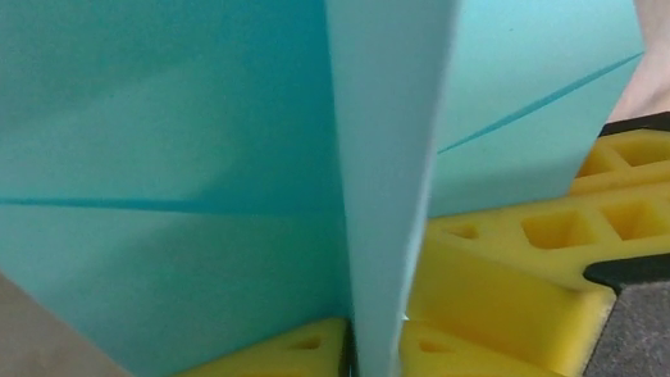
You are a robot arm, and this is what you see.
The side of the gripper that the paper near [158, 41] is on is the left.
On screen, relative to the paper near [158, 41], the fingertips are lower.
